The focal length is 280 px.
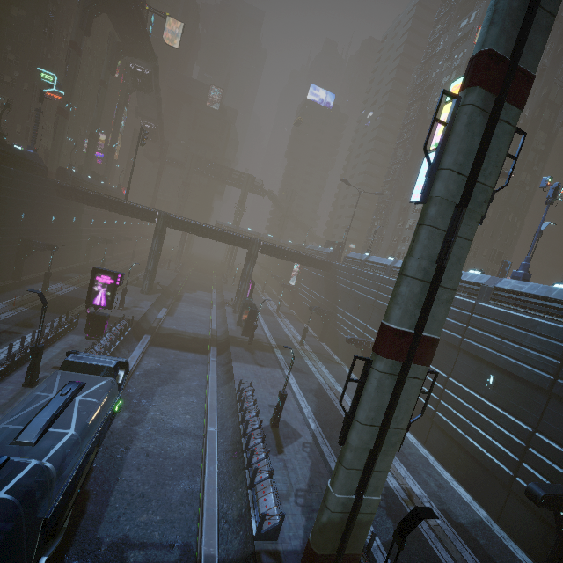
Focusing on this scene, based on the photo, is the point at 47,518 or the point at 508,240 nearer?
the point at 47,518

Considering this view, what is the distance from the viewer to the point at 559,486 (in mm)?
12625

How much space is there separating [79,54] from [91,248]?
93.6 ft

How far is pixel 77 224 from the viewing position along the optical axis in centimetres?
4391

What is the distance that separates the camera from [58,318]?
2581cm

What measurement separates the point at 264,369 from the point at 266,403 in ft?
18.8

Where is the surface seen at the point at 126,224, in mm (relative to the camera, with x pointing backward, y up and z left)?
(-67312, 13568, 37127)

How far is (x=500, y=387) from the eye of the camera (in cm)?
1792

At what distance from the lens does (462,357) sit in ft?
68.4

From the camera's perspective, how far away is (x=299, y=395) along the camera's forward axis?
961 inches

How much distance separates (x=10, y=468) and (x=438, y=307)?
14.6 metres

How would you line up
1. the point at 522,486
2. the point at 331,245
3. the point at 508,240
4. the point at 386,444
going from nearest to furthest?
the point at 386,444, the point at 522,486, the point at 508,240, the point at 331,245

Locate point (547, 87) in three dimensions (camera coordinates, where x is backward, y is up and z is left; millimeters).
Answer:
(-40281, 27756, -38078)

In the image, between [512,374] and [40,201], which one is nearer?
[512,374]

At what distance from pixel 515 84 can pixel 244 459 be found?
1981 centimetres

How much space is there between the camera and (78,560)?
10.2m

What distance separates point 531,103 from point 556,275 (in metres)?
45.9

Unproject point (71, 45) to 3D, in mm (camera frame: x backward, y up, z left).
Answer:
(-39031, 32750, 29090)

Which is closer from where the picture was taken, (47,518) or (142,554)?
(47,518)

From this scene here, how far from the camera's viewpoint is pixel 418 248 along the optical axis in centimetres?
934

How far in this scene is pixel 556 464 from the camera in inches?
571

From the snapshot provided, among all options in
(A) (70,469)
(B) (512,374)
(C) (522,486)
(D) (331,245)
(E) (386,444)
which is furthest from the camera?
(D) (331,245)

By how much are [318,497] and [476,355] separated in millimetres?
14101
